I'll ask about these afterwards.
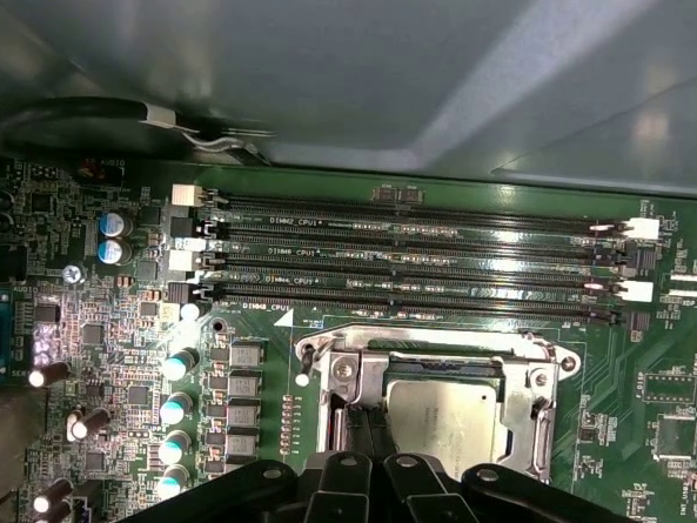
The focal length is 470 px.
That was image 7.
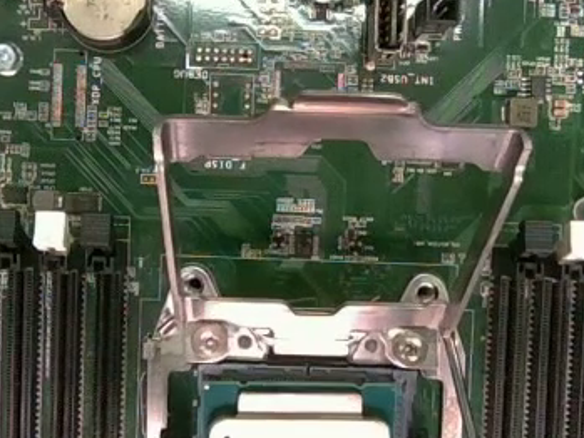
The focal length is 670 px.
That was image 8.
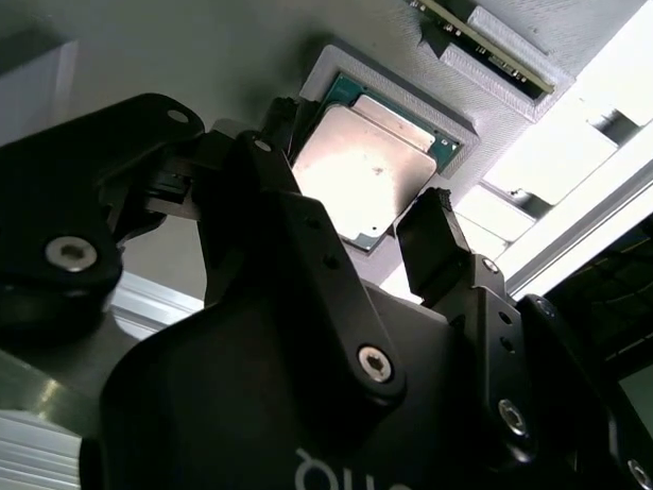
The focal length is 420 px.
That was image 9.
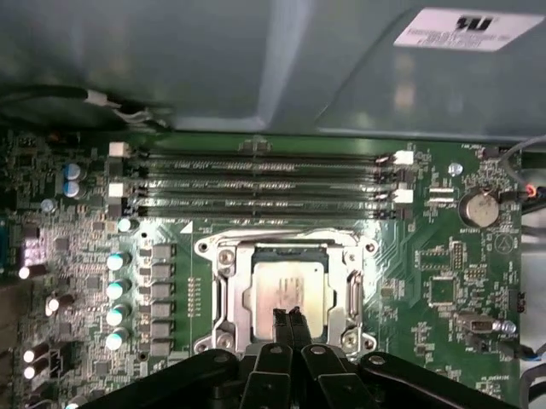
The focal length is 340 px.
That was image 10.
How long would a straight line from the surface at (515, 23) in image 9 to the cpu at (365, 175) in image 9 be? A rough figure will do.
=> Close to 6 cm.
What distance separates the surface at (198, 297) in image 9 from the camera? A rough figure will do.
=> 20 cm, roughly.
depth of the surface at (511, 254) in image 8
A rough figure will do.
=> The depth is 16 cm.
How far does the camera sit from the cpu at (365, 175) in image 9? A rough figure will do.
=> Maybe 14 cm.
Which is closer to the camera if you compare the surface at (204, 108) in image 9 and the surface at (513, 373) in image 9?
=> Looks like the surface at (513, 373) in image 9.
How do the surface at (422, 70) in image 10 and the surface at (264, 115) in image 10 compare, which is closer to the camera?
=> The surface at (422, 70) in image 10, it seems.
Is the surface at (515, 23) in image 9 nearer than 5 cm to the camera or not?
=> No
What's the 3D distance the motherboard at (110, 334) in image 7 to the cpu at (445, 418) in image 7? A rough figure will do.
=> Somewhere around 12 cm.
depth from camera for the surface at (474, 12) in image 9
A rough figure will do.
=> Somewhere near 10 cm.
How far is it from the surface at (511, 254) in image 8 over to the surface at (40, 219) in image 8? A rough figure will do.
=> My estimate is 11 cm.
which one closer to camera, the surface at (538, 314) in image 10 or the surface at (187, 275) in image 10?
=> The surface at (187, 275) in image 10 is in front.
